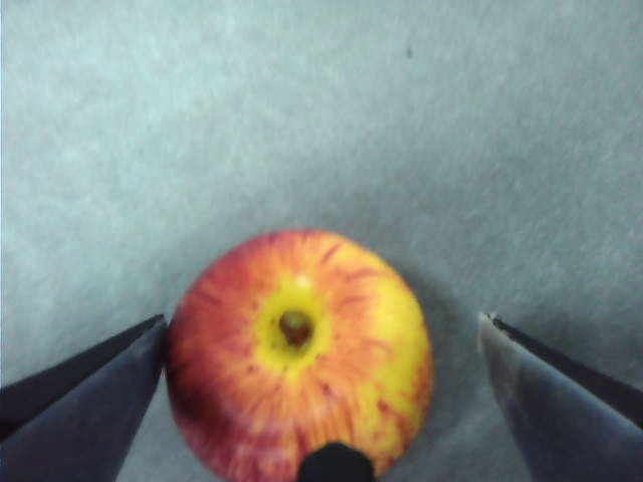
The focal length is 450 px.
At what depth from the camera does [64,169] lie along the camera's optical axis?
0.21m

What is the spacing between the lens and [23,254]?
0.667 feet

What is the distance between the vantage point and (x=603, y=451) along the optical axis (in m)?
0.09

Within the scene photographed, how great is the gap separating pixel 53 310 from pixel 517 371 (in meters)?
0.18

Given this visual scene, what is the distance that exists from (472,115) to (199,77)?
0.13 metres

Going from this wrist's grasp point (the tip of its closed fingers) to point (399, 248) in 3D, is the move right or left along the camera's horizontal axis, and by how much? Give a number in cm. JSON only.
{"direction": "right", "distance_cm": 2.7}

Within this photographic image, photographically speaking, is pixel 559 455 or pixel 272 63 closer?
pixel 559 455

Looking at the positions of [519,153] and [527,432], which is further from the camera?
[519,153]

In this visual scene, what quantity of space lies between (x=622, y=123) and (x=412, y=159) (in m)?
0.08

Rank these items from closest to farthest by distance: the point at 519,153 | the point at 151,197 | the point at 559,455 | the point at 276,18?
the point at 559,455 < the point at 519,153 < the point at 151,197 < the point at 276,18

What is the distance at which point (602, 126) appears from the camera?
179 mm

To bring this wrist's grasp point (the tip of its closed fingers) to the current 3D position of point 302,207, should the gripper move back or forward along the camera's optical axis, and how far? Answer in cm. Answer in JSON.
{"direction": "forward", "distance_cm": 5.4}

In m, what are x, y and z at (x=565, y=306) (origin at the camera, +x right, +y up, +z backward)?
(0.082, -0.023, -0.159)

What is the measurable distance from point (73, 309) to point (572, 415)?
0.18 meters

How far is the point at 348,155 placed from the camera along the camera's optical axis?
19.3 centimetres

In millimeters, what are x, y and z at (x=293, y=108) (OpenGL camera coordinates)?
(-16, 59, -206)

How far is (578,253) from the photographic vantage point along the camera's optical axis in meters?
0.16

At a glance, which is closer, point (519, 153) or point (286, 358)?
point (286, 358)

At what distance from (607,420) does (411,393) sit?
1.56 inches

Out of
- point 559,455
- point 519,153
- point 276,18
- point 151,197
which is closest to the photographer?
point 559,455

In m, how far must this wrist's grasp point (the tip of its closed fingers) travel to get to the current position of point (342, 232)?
0.06

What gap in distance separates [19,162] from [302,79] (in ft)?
0.47

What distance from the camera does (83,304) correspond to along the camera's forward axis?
19.0 cm

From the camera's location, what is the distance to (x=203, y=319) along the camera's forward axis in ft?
0.38

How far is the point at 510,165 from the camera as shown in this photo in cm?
18.0

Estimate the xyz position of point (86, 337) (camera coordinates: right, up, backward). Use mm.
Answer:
(-98, -40, -184)

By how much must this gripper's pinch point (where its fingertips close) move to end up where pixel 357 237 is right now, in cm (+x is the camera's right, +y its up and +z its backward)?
(1.1, 2.7, -4.6)
